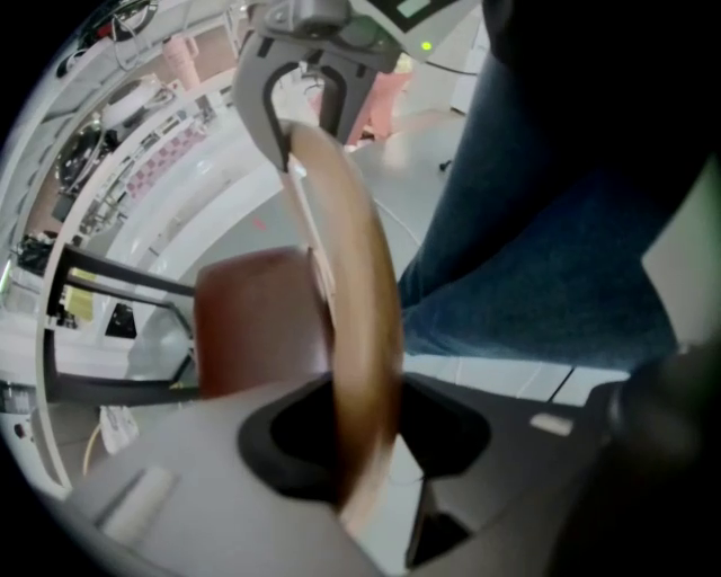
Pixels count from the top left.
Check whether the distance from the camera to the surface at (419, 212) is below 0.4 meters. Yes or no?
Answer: No.
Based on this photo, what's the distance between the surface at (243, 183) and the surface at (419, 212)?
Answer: 1.360 meters.
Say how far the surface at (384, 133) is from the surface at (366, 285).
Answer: 1.667 meters.
